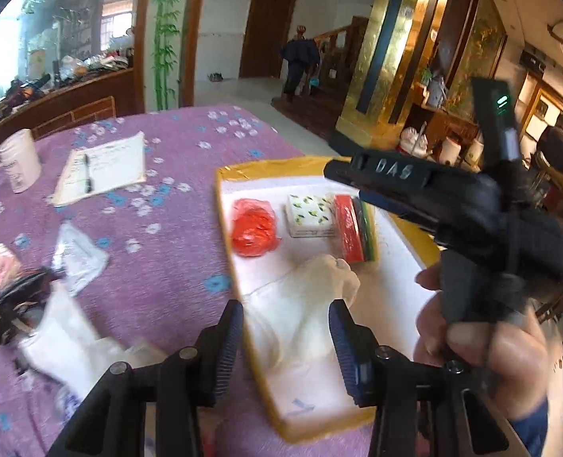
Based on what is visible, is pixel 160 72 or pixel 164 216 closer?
pixel 164 216

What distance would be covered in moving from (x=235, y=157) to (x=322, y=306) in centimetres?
31.1

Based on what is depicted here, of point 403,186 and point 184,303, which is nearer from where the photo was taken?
point 403,186

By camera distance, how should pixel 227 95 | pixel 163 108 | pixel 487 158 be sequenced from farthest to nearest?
pixel 227 95, pixel 163 108, pixel 487 158

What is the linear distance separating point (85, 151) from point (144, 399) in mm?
537

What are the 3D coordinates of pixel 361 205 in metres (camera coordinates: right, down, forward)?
(0.095, -0.028, 0.280)

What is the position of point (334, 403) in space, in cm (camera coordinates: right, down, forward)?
(4.5, 14.8, 16.5)

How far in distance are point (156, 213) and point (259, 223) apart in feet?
0.486

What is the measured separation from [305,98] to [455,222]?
10.688 feet

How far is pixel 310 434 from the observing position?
118 mm

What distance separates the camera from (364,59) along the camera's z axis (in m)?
1.633

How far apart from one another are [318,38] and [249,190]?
3171mm

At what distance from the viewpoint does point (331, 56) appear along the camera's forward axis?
2.799 m

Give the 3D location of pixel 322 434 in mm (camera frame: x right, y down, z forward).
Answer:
(26, 137, 118)

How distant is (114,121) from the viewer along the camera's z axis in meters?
0.458

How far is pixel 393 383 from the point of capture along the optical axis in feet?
0.189

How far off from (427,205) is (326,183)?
0.289 m

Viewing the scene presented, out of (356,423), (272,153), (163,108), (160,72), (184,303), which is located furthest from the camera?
(163,108)

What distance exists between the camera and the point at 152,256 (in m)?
0.247

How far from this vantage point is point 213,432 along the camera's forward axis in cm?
13.6

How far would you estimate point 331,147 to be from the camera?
7.541 ft

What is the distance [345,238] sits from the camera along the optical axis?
0.267 metres

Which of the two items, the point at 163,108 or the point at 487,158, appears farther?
the point at 163,108
